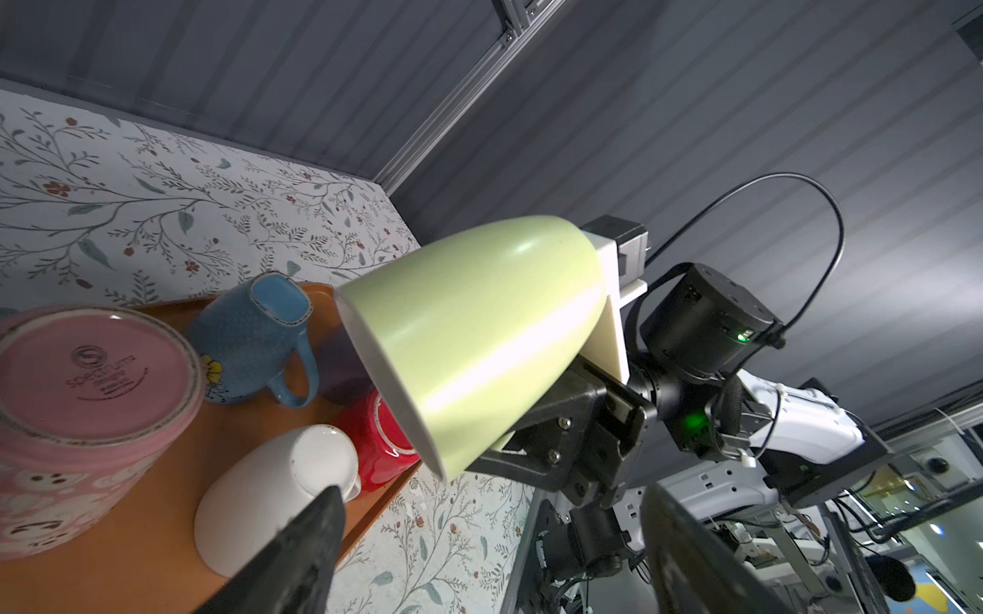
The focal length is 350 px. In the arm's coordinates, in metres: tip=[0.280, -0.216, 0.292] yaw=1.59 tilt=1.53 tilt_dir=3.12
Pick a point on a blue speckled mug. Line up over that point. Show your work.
Blue speckled mug: at (250, 340)
Where the gripper would land: below the picture
Gap right in the picture ≈ -0.082 m
Gap up in the picture ≈ 0.177 m
Picture right, in the arm's axes = (cos(yaw), sin(yaw)) = (cos(1.59), sin(1.59)) = (-0.019, 1.000)
Picture up, in the arm's axes = (-sin(yaw), cos(yaw)) = (-1.000, -0.019)
Move = gap right × picture right + gap up × picture up = -0.082 × (-0.019, 1.000) + 0.177 × (-1.000, -0.019) = (-0.175, -0.085) m
Target = tip + move = (0.280, -0.216) + (-0.175, -0.085) = (0.105, -0.301) m
Length of the move = √((-0.175)² + (-0.085)²) = 0.195 m
Lined up before the move (within 0.02 m)? 0.195 ≥ 0.02, so no
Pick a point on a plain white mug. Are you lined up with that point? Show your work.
Plain white mug: at (277, 489)
Where the gripper would land: below the picture
Gap right in the picture ≈ -0.009 m
Gap up in the picture ≈ 0.086 m
Picture right, in the arm's axes = (cos(yaw), sin(yaw)) = (cos(1.59), sin(1.59)) = (-0.019, 1.000)
Picture up, in the arm's axes = (-sin(yaw), cos(yaw)) = (-1.000, -0.019)
Move = gap right × picture right + gap up × picture up = -0.009 × (-0.019, 1.000) + 0.086 × (-1.000, -0.019) = (-0.086, -0.011) m
Target = tip + move = (0.280, -0.216) + (-0.086, -0.011) = (0.194, -0.227) m
Length of the move = √((-0.086)² + (-0.011)²) = 0.087 m
Lined up (within 0.02 m)? 0.087 ≥ 0.02, so no
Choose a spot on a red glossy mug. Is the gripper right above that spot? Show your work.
Red glossy mug: at (383, 446)
Where the gripper would land: below the picture
Gap right in the picture ≈ 0.060 m
Gap up in the picture ≈ 0.164 m
Picture right, in the arm's axes = (cos(yaw), sin(yaw)) = (cos(1.59), sin(1.59)) = (-0.019, 1.000)
Picture up, in the arm's axes = (-sin(yaw), cos(yaw)) = (-1.000, -0.019)
Move = gap right × picture right + gap up × picture up = 0.060 × (-0.019, 1.000) + 0.164 × (-1.000, -0.019) = (-0.165, 0.057) m
Target = tip + move = (0.280, -0.216) + (-0.165, 0.057) = (0.115, -0.159) m
Length of the move = √((-0.165)² + 0.057²) = 0.175 m
Lined up (within 0.02 m)? 0.175 ≥ 0.02, so no
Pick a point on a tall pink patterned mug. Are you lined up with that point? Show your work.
Tall pink patterned mug: at (90, 393)
Where the gripper would land: below the picture
Gap right in the picture ≈ -0.114 m
Gap up in the picture ≈ 0.070 m
Picture right, in the arm's axes = (cos(yaw), sin(yaw)) = (cos(1.59), sin(1.59)) = (-0.019, 1.000)
Picture up, in the arm's axes = (-sin(yaw), cos(yaw)) = (-1.000, -0.019)
Move = gap right × picture right + gap up × picture up = -0.114 × (-0.019, 1.000) + 0.070 × (-1.000, -0.019) = (-0.068, -0.115) m
Target = tip + move = (0.280, -0.216) + (-0.068, -0.115) = (0.212, -0.331) m
Length of the move = √((-0.068)² + (-0.115)²) = 0.134 m
Lined up (within 0.02 m)? 0.134 ≥ 0.02, so no
